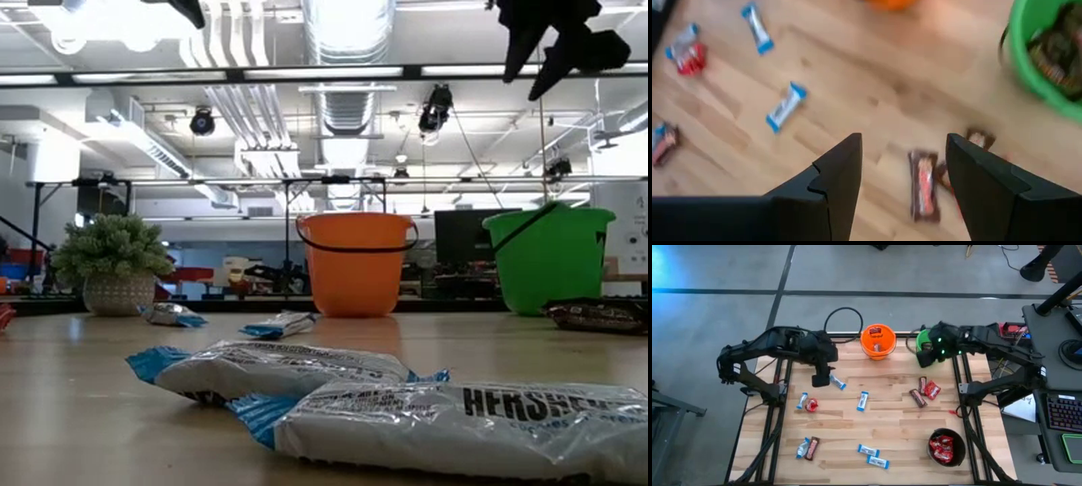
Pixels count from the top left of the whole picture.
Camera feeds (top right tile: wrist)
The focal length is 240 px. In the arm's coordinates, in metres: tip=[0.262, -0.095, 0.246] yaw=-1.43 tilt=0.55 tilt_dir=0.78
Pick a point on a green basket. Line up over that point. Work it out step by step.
Green basket: pixel (1070, 44)
Spot straight below the gripper: (955, 132)
Gap right in the picture ≈ 0.133 m
Gap up in the picture ≈ 0.102 m
Picture right, in the arm's axes = (cos(yaw), sin(yaw)) = (cos(-1.43), sin(-1.43)) = (0.140, -0.990)
Picture up, in the arm's axes = (-sin(yaw), cos(yaw)) = (0.990, 0.140)
Move = gap right × picture right + gap up × picture up = 0.133 × (0.140, -0.990) + 0.102 × (0.990, 0.140) = (0.120, -0.117) m
Target = tip + move = (0.262, -0.095) + (0.120, -0.117) = (0.382, -0.212) m
Distance to move = √(0.120² + (-0.117)²) = 0.168 m
Lined up already (within 0.02 m)? 0.168 ≥ 0.02, so no
